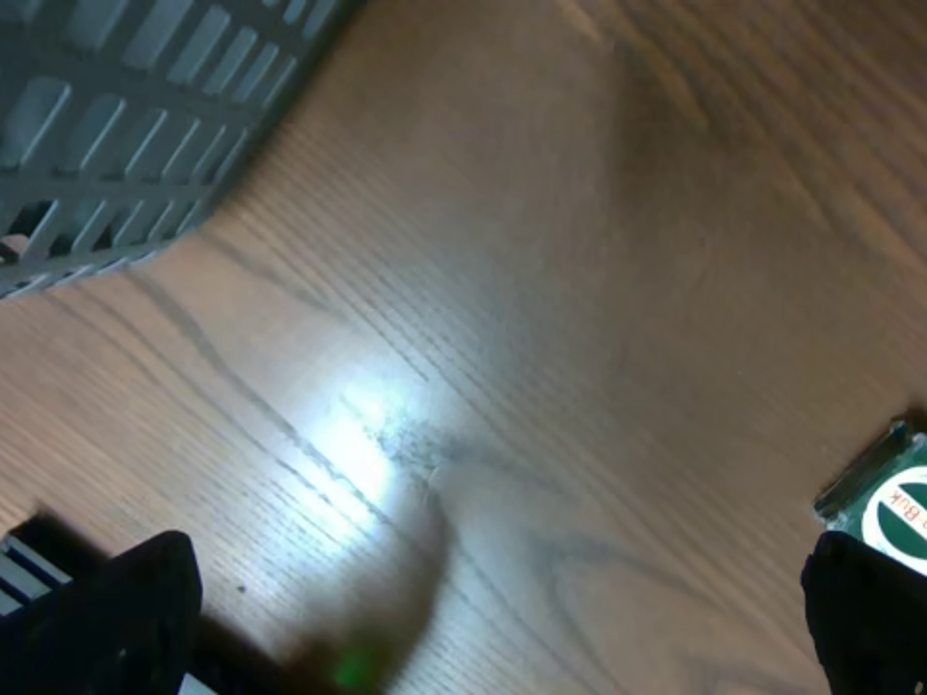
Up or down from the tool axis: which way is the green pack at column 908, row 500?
Down.
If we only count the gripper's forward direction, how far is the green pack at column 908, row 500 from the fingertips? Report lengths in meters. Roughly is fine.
~0.16 m.
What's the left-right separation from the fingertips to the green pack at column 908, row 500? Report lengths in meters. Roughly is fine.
0.19 m right.
